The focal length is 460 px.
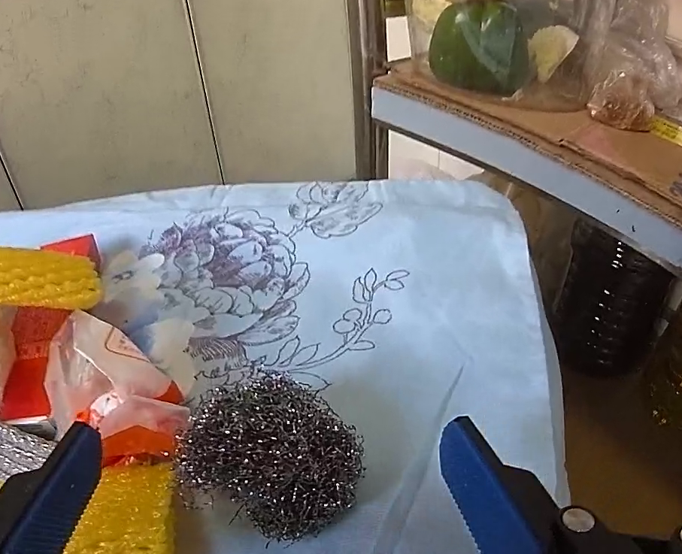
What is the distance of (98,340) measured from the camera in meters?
0.169

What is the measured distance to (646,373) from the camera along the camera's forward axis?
603 mm

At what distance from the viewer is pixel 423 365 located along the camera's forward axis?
20.9 centimetres

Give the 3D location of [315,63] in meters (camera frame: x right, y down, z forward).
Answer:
(-0.043, -0.467, 0.941)

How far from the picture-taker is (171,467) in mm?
150

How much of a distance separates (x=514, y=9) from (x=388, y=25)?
17.2cm

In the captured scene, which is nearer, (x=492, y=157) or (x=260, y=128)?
(x=492, y=157)

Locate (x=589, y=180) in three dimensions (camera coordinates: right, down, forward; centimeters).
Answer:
(18.9, -7.3, 30.7)

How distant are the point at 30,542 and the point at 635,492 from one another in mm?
689

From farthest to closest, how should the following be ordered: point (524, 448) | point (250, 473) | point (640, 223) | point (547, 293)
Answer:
point (547, 293)
point (640, 223)
point (524, 448)
point (250, 473)

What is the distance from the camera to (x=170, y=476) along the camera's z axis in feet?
0.475

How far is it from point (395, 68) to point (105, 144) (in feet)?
1.813

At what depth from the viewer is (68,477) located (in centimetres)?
8.0

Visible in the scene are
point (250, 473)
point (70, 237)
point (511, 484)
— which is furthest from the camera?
point (70, 237)

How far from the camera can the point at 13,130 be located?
59.6cm

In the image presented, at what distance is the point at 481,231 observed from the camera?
0.258 m

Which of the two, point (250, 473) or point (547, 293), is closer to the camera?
point (250, 473)

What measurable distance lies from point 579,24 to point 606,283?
34.7 cm

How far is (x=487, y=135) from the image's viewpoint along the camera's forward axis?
36.5 cm

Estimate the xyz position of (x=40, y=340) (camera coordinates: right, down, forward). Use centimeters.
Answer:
(-14.4, 3.0, 18.9)

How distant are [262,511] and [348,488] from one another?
3.0 centimetres

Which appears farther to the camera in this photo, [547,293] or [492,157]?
[547,293]

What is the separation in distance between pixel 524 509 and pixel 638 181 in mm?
292
